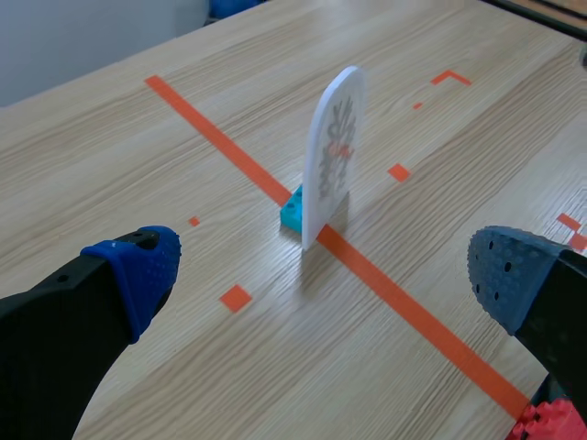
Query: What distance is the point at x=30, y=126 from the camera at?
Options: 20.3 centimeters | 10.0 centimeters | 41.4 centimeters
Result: 41.4 centimeters
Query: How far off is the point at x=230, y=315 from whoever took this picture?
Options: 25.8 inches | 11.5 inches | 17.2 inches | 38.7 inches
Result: 11.5 inches
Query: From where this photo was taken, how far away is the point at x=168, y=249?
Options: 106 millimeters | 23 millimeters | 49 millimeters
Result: 106 millimeters
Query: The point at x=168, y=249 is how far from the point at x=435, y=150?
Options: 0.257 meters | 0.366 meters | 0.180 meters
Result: 0.366 meters
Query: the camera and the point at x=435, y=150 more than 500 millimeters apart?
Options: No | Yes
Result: No
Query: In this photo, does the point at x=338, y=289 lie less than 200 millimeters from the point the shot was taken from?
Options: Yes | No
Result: No
